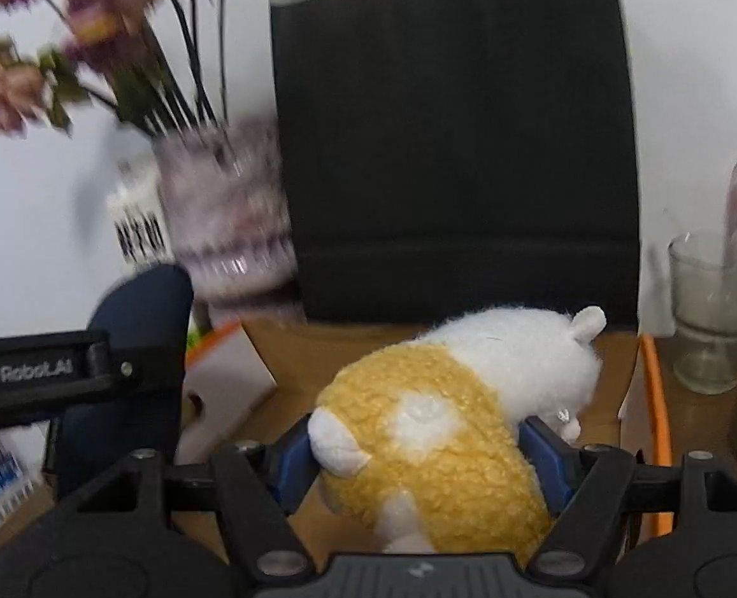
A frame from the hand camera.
<question>Depth reading at the black paper bag near column 455, row 139? Answer in a sentence.</question>
<answer>Along the camera's viewing axis, the black paper bag near column 455, row 139 is 0.301 m out.</answer>
<question>How far into the scene is the box near column 651, row 394, counting from the camera? Answer in a sentence.</question>
<answer>Measured from the camera, the box near column 651, row 394 is 0.210 m away.</answer>
<question>Looking at this photo, would you say the spot at column 661, row 221 is nearer to the camera than the spot at column 36, row 198? (yes/no)</question>
<answer>yes</answer>
<question>How far into the scene is the spot at column 550, row 403, counting from the camera? Answer in a sentence.</question>
<answer>The z-distance from the camera to the spot at column 550, row 403 is 0.140 m.</answer>
<question>Quick one: how much further out is the spot at column 84, row 282 than the spot at column 662, row 135? Answer in a sentence.</question>
<answer>The extra depth of the spot at column 84, row 282 over the spot at column 662, row 135 is 0.337 m.</answer>
<question>Which of the spot at column 500, row 362 and the spot at column 397, row 163 is at the front, depth-wise? Answer in a sentence.</question>
<answer>Looking at the spot at column 500, row 362 and the spot at column 397, row 163, the camera sits closer to the spot at column 500, row 362.</answer>
